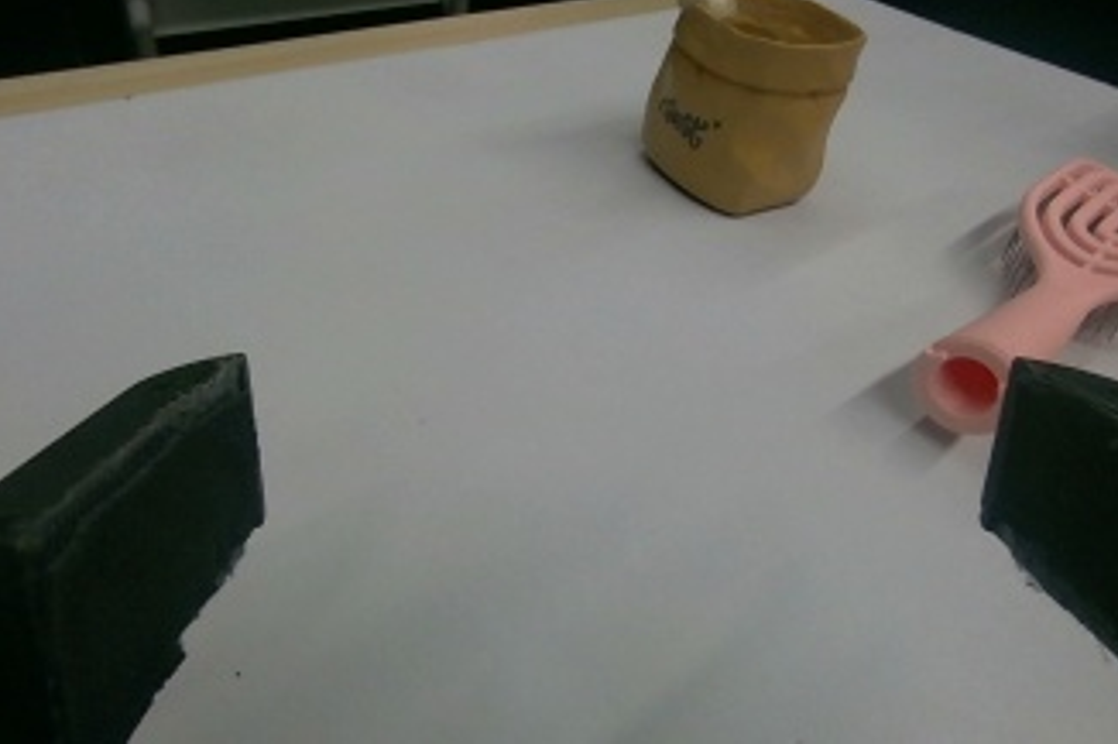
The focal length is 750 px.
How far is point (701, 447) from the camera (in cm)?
22.6
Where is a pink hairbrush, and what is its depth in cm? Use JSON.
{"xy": [1092, 262], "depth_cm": 28.3}
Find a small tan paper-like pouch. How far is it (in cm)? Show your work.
Pixel: (745, 104)
Opposite edges: (671, 47), (840, 103)
Size in pixels = √((840 − 671)² + (103 − 47)²) = 178 px
Physical size ≈ 7.4 cm
Distance = focal length × physical size / size in pixels = 750 × 7.4 / 178 = 31.2 cm
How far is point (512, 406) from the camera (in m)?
0.229
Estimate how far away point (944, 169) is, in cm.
39.8
